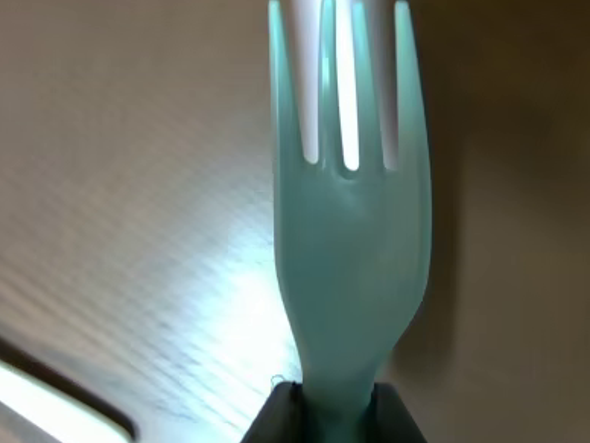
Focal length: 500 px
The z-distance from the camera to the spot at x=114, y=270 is 21 centimeters.
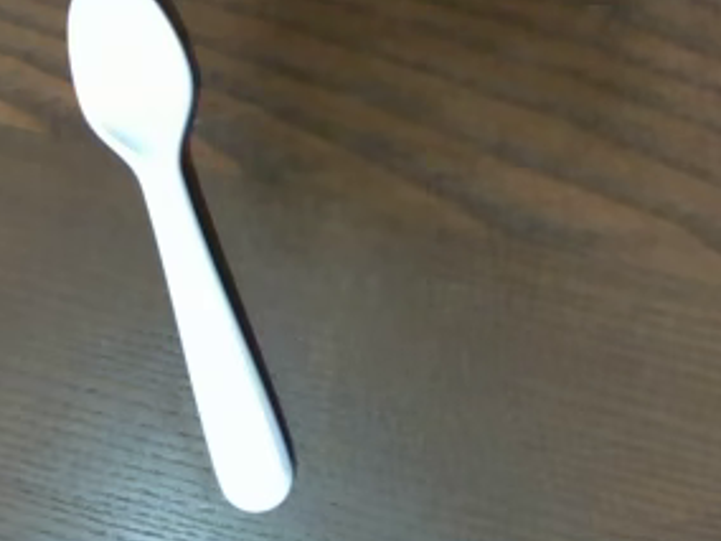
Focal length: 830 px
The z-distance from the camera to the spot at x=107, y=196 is 24 centimeters.
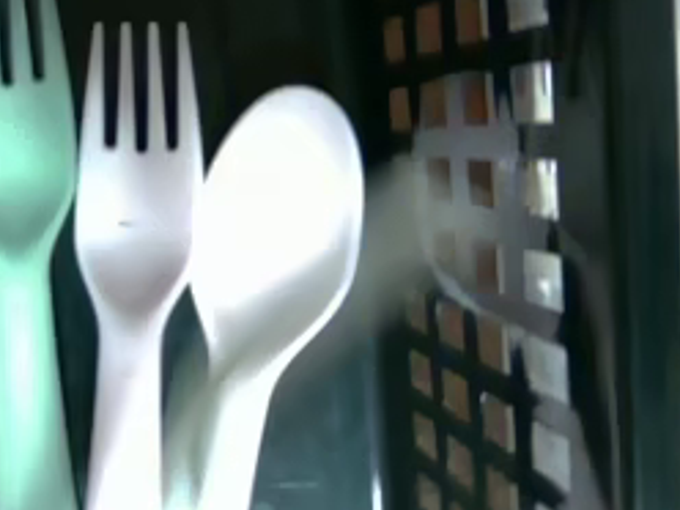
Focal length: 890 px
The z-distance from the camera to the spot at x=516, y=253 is 13 centimeters.
